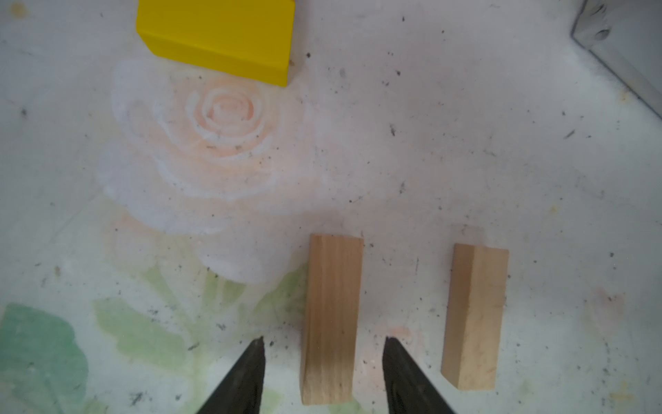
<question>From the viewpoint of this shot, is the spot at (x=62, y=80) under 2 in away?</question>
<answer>No.</answer>
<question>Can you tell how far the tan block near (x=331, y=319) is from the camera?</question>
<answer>4.3 in.</answer>
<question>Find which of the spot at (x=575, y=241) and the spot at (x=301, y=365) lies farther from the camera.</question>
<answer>The spot at (x=575, y=241).</answer>
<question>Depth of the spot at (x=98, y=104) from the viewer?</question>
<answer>4.0 in.</answer>
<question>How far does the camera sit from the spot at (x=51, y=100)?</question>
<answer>3.9 in.</answer>
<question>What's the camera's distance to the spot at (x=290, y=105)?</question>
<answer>4.7 in.</answer>
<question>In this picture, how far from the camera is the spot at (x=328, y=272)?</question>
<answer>4.3 in.</answer>
